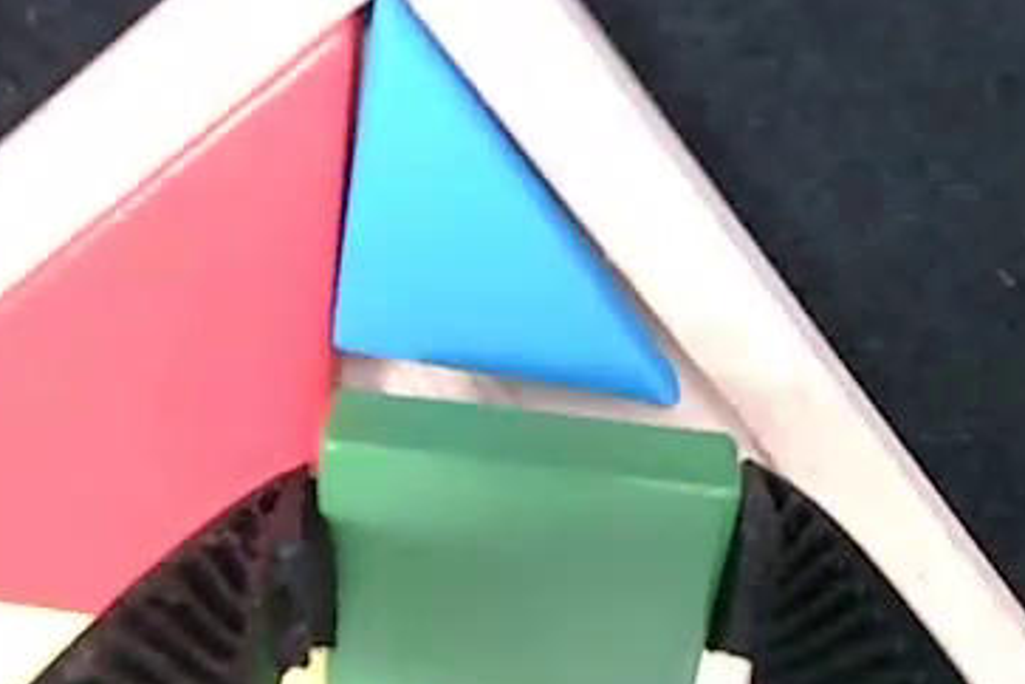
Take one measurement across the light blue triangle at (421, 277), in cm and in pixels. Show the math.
Physical span ≈ 2.8 cm
Opposite edges: (337, 343), (547, 180)
Apparent span = √((547 - 337)² + (343 - 180)²) = 266 px
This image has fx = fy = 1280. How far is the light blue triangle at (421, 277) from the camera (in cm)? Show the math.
Depth = focal length × physical span / apparent span = 1280 × 2.8 / 266 = 13.5 cm
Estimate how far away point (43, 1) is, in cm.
12.2
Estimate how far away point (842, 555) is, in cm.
11.3
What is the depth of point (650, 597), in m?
0.123
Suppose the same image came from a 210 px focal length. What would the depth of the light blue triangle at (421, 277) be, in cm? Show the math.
Depth = focal length × physical span / apparent span = 210 × 2.8 / 266 = 2.2 cm
